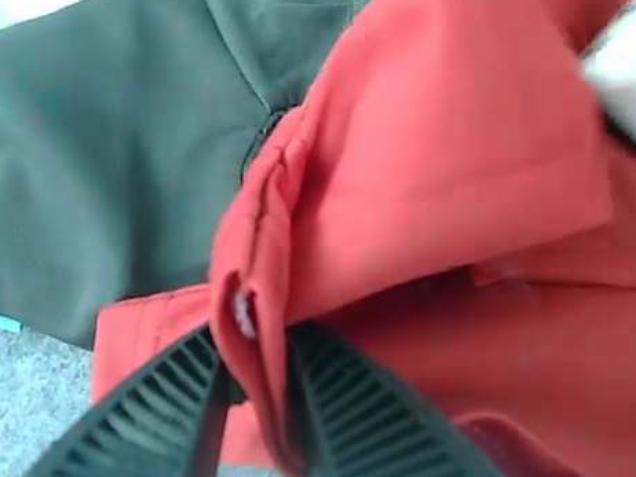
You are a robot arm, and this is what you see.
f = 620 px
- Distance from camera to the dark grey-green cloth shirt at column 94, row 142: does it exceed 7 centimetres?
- yes
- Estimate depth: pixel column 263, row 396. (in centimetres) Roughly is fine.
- Looks like 11 centimetres.
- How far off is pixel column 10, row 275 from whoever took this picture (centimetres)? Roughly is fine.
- Estimated at 16 centimetres.
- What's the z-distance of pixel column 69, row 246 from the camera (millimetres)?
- It's roughly 155 millimetres from the lens.
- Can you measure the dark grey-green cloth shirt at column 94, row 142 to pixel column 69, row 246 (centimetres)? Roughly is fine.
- Just about 3 centimetres.
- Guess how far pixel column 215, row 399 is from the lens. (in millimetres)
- I'd estimate 108 millimetres.
